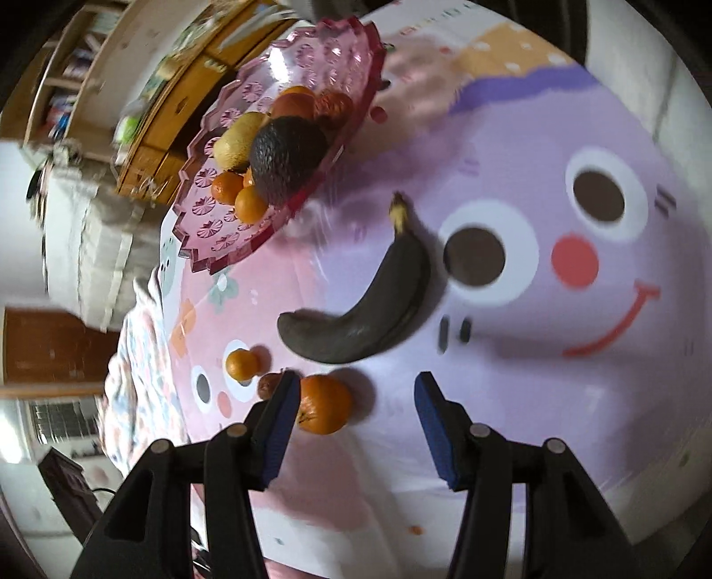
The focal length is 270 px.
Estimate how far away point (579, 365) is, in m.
0.118
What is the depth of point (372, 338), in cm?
16.2
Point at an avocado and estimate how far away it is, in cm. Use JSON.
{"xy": [285, 161], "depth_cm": 15.1}
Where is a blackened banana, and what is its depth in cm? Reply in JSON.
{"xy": [369, 321], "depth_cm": 16.3}
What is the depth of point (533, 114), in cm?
12.9
